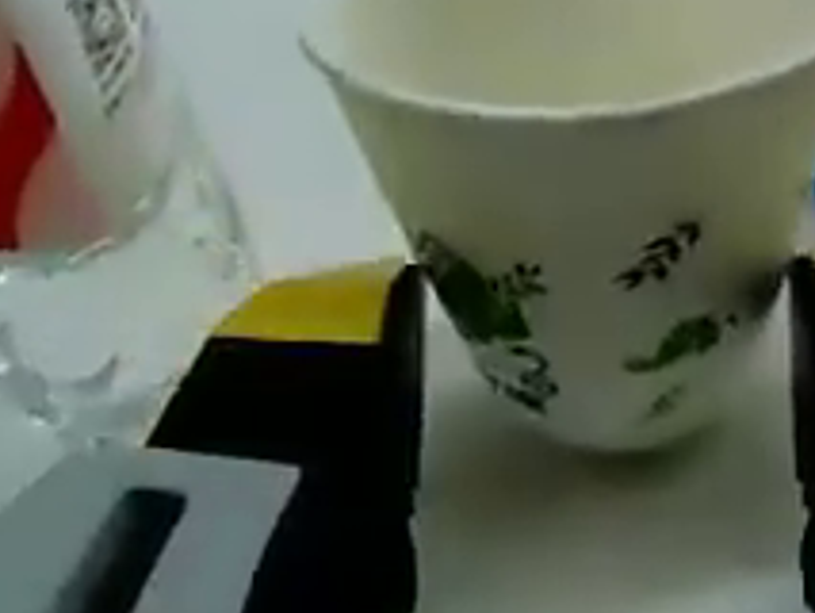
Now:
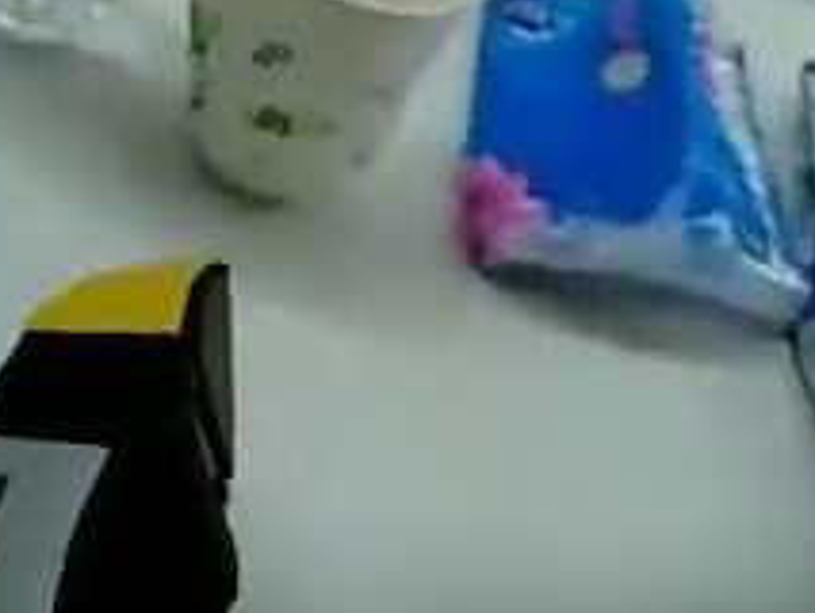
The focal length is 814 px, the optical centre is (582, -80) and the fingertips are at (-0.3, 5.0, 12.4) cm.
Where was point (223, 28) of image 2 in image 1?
[544, 269]
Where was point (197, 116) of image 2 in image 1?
[541, 414]
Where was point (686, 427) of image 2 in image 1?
out of view
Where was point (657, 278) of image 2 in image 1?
out of view
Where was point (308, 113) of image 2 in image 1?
[738, 289]
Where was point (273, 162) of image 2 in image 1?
[690, 392]
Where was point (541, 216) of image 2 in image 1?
out of view
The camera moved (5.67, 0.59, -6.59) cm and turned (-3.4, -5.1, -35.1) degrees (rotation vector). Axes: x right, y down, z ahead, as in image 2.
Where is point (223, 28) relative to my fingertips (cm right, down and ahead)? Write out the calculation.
Match in image 1: (544, 269)
Lens distortion: too large to triangulate
Depth: about 15.5 cm
Right of the camera: about -7.4 cm
Down from the camera: about 2.2 cm
From the fingertips = (right, down, depth) - fingertips = (-7.4, 2.2, 15.5) - (-0.3, 5.0, 12.4) = (-7.1, -2.8, 3.1) cm
Would the fingertips close on that exact spot? no
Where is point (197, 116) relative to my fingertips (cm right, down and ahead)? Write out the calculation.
Match in image 1: (541, 414)
Lens distortion: too large to triangulate
Depth: about 17.9 cm
Right of the camera: about -9.5 cm
Down from the camera: about 4.8 cm
From the fingertips = (right, down, depth) - fingertips = (-9.5, 4.8, 17.9) - (-0.3, 5.0, 12.4) = (-9.2, -0.2, 5.5) cm
Would the fingertips close on that exact spot? no
